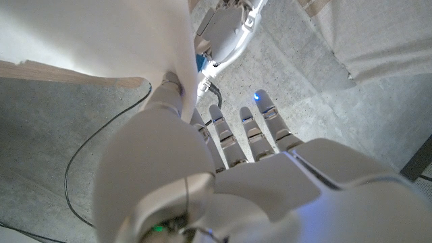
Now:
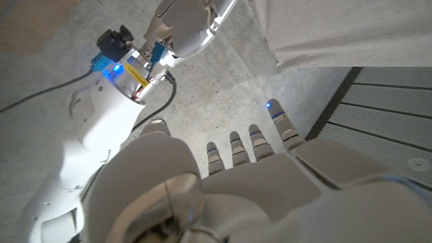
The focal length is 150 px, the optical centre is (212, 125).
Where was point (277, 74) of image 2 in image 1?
[351, 88]
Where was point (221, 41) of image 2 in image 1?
[279, 60]
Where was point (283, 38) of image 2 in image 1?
[357, 47]
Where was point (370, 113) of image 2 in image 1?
out of view
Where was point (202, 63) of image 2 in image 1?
[259, 83]
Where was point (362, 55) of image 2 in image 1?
out of view
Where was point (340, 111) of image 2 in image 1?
out of view
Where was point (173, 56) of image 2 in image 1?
moved
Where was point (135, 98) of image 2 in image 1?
moved
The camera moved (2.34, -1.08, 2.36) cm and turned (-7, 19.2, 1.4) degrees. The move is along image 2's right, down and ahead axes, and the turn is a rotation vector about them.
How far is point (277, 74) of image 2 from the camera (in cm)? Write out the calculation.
In image 1: (351, 88)
Lens distortion: small
Without the rotation = (351, 88) rotated by (7, -19.2, -1.4) degrees = (280, 75)
Shift in x = 280 - 277 = 3 px, too small to triangulate
Depth: about 97.9 cm
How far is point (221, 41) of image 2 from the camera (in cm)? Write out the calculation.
In image 1: (279, 60)
Lens distortion: small, but non-square pixels can throw off triangulation
Depth: about 75.1 cm
